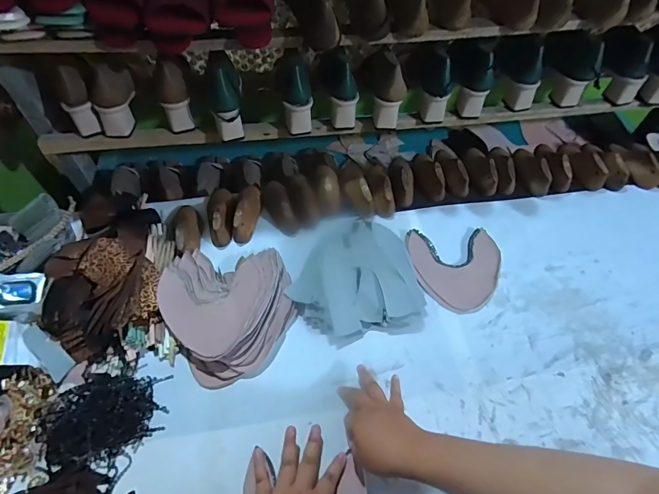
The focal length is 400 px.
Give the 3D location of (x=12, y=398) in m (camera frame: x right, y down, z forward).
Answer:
(-0.456, 0.218, 0.576)

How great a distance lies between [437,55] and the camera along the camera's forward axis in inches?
30.33

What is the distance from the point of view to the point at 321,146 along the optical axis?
3.690 feet

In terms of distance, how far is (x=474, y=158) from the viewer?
2.911 ft

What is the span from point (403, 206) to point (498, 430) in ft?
1.431

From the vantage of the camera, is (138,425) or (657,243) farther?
(657,243)

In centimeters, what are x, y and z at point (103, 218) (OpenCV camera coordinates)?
(-45.4, -5.7, 80.3)

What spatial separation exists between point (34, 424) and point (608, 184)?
45.06 inches

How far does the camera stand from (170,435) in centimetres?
58.7

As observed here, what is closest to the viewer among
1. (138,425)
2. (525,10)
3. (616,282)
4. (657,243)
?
(138,425)

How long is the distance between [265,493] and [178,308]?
0.304m

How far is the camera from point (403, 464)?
476 mm

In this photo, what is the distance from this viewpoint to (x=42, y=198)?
700mm

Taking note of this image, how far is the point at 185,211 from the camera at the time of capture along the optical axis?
31.36 inches

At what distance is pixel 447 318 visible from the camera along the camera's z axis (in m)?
0.698

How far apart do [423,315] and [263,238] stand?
340 millimetres

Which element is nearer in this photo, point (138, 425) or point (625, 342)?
point (138, 425)

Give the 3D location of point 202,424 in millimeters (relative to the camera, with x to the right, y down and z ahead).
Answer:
(-191, 266, 600)

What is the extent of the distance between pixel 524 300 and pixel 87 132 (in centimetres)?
86.8

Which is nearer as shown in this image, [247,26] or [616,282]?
[247,26]

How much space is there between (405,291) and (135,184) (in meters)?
0.687

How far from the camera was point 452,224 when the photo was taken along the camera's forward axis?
2.652 ft

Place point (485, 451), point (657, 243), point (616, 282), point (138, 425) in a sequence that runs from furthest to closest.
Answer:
1. point (657, 243)
2. point (616, 282)
3. point (138, 425)
4. point (485, 451)
